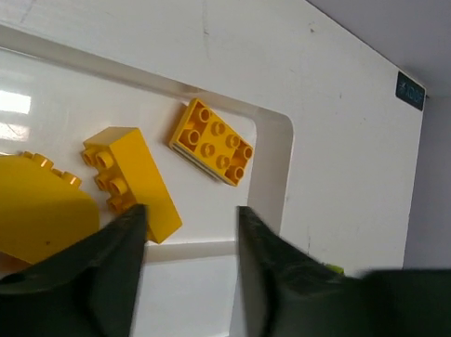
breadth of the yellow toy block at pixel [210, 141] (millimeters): 33
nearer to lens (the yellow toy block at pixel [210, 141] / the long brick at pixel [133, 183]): long brick
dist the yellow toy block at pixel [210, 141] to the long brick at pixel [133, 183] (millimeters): 68
